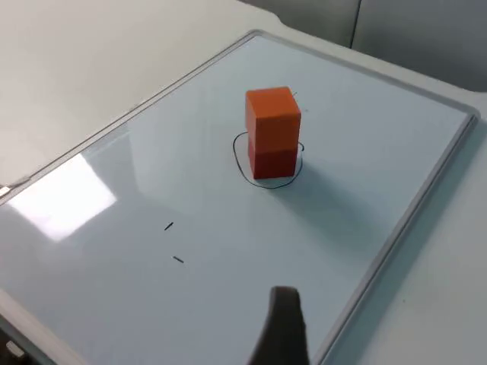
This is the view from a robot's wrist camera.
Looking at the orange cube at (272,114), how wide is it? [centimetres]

About 6 centimetres.

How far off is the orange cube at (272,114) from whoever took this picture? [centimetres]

Maybe 48 centimetres.

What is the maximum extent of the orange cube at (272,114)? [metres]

Probably 0.10 metres.

